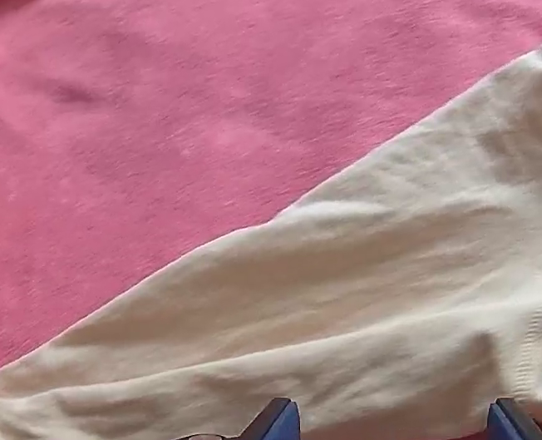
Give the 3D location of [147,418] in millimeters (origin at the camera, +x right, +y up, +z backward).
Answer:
(-48, -72, -222)

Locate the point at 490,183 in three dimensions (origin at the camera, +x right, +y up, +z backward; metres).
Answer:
(0.084, 0.015, -0.230)

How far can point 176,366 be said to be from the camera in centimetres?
23.9

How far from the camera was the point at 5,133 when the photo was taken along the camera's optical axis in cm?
33.6

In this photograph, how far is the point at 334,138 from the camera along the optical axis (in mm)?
271

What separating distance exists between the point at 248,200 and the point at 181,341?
67 millimetres

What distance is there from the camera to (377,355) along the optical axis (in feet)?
0.673

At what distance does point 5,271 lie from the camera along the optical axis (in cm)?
29.1

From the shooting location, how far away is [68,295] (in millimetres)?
275

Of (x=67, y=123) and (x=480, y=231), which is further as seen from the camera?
(x=67, y=123)

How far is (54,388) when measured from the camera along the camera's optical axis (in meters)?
0.241

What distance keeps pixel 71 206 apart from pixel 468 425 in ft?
0.690

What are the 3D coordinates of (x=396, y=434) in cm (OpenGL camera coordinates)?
(4.1, -7.3, -19.9)

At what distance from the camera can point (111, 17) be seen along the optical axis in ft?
1.148

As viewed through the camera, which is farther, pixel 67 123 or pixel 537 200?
pixel 67 123

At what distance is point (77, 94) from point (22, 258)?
0.317ft

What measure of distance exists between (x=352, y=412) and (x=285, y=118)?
14.0 centimetres

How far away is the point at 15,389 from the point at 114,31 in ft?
0.671

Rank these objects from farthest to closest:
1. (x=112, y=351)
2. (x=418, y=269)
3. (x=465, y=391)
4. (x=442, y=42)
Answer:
(x=442, y=42)
(x=112, y=351)
(x=418, y=269)
(x=465, y=391)

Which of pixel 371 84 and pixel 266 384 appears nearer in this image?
pixel 266 384

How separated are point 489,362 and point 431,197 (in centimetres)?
7.0

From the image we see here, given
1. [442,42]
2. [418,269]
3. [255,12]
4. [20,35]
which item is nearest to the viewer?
[418,269]

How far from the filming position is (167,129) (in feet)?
0.988
